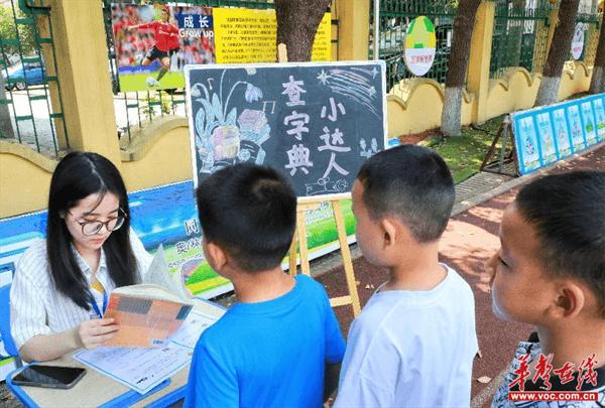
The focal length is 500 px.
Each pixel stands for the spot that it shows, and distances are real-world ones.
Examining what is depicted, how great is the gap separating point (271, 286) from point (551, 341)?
2.27 feet

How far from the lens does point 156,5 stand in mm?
4668

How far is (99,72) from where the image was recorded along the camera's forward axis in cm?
445

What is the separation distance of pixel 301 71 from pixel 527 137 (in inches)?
209

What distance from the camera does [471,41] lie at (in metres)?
9.43

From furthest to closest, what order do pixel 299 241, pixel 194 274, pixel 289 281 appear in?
pixel 194 274, pixel 299 241, pixel 289 281

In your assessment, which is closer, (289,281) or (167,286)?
(289,281)

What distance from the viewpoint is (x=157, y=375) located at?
167 cm

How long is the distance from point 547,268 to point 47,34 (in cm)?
447

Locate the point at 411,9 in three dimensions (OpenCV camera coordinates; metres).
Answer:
(1.85, -3.29, 8.41)

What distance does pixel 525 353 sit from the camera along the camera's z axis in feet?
4.27

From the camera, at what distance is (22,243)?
2984 millimetres

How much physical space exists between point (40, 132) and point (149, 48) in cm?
140

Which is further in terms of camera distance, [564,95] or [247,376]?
[564,95]

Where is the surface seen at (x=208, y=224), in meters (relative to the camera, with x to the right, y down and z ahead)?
(-0.25, 0.05, 1.33)

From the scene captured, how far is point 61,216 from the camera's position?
76.2 inches

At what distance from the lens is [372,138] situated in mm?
3381

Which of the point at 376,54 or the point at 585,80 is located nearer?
the point at 376,54

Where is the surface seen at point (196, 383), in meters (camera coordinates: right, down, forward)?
(-0.27, 0.46, 1.26)

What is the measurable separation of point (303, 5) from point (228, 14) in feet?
3.46

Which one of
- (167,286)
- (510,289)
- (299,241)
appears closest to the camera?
(510,289)

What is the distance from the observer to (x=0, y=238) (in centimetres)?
291

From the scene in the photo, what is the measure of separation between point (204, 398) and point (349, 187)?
2271 mm
